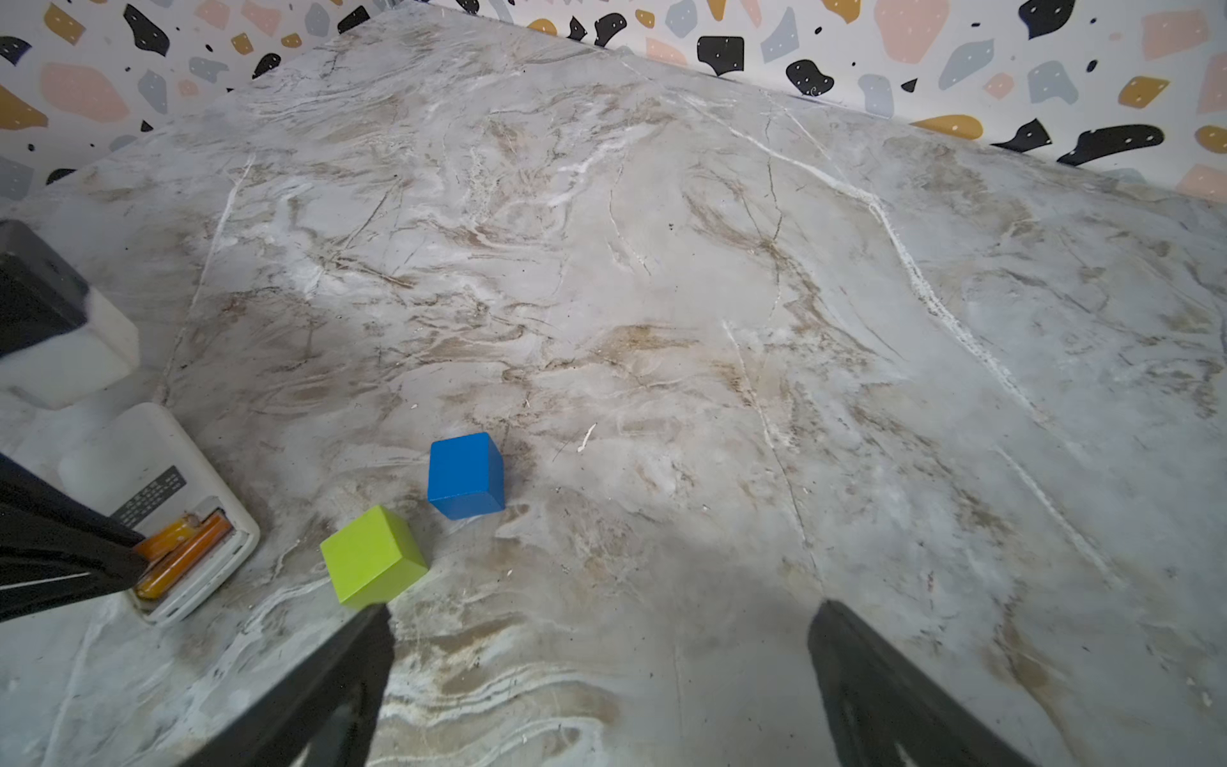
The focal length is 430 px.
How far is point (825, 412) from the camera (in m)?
0.25
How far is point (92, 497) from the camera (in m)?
0.23
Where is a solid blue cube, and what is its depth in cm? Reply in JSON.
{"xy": [466, 459], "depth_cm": 21.4}
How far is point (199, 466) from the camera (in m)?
0.24
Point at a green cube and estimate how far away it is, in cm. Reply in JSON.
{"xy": [372, 557], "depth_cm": 19.3}
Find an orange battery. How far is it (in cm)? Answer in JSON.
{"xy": [176, 563], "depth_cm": 20.8}
